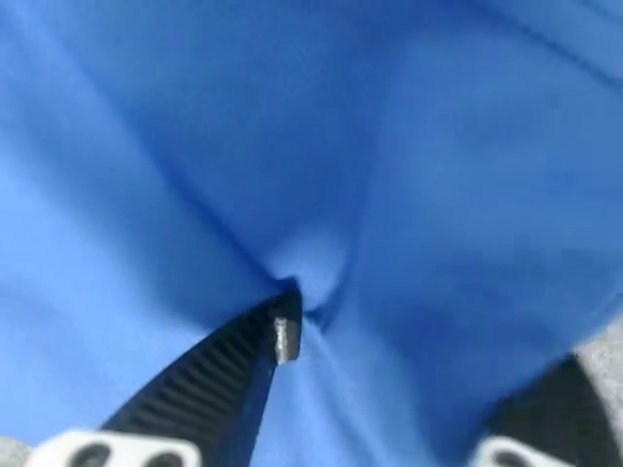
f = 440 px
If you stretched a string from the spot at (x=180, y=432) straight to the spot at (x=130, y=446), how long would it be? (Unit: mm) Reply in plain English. Roughly 11 mm.
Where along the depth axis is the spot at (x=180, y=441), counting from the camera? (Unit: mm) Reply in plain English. The camera is 82 mm from the spot at (x=180, y=441).
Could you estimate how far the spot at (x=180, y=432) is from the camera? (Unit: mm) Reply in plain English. That's 83 mm.
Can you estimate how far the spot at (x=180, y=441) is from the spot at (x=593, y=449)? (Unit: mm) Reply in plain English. 77 mm or so.
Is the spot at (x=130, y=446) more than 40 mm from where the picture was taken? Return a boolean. True
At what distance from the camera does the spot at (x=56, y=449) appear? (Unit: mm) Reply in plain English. The depth is 73 mm.
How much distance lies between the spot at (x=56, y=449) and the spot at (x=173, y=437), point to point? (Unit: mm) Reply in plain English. That's roughly 19 mm.
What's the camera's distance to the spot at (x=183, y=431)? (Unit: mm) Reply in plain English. About 83 mm.
